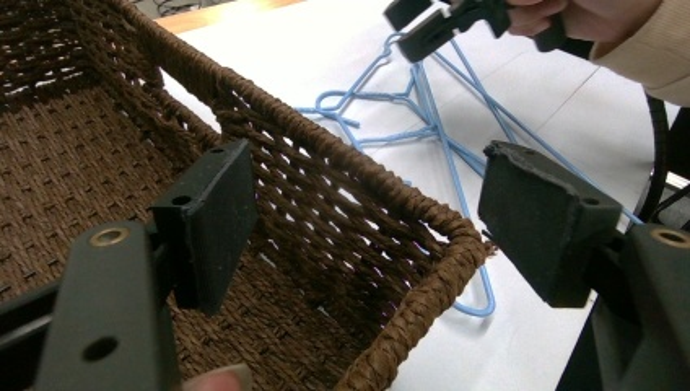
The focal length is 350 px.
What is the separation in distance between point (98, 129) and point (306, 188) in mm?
233

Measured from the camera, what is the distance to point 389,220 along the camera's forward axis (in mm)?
138

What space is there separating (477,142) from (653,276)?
30.6cm

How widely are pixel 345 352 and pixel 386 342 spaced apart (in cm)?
12.0

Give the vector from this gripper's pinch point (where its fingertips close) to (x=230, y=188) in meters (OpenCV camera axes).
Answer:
(-0.035, 0.003, -0.014)

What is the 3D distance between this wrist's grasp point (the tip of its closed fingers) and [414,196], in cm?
2.7

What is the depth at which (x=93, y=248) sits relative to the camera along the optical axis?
68 millimetres

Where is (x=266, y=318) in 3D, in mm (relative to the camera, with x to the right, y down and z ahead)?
(-46, 71, 205)

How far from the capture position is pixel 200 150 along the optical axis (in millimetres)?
225

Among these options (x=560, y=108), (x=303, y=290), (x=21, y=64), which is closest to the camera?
(x=303, y=290)

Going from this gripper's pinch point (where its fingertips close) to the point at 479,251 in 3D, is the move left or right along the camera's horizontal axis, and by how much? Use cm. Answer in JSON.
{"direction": "right", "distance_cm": 3.6}

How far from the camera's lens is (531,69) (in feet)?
1.541

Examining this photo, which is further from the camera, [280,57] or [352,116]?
[280,57]

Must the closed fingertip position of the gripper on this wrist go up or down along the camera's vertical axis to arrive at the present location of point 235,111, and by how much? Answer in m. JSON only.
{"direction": "up", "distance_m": 0.039}

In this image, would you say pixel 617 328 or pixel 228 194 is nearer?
pixel 617 328

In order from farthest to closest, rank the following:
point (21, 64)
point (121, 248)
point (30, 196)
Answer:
point (21, 64) > point (30, 196) > point (121, 248)

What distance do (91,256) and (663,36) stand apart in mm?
366

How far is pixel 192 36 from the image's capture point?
0.424m

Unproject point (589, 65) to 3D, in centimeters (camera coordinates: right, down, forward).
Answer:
(34.5, -18.3, 49.4)

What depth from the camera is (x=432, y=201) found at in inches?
4.85

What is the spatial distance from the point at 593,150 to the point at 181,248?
412 mm

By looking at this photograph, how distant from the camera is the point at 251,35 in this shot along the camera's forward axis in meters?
0.444

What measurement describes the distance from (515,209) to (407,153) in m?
0.230

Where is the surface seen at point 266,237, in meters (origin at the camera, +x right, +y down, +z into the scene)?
(-0.051, 0.026, 0.227)

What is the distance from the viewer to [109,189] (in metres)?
0.253

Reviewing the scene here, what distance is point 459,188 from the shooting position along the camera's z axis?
0.987 ft

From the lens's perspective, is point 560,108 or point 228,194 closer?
point 228,194
